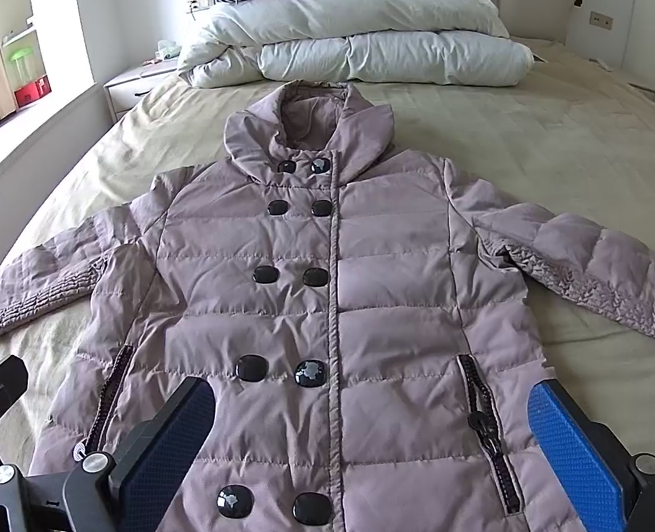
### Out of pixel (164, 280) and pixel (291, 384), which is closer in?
Pixel (291, 384)

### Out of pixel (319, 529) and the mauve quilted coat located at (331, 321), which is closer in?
Pixel (319, 529)

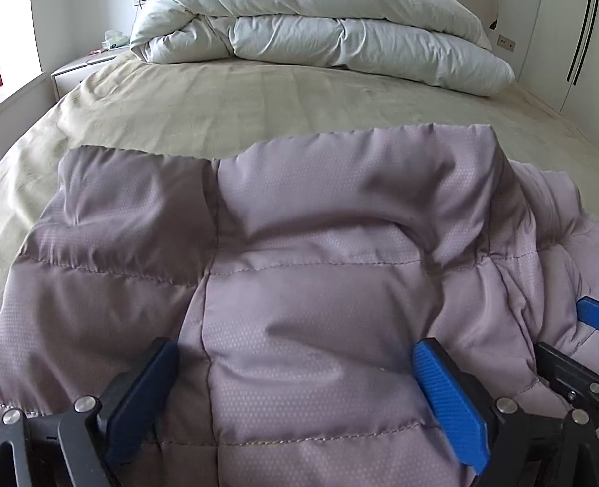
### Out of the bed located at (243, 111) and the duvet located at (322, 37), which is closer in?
The bed

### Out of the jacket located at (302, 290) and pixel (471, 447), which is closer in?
Pixel (471, 447)

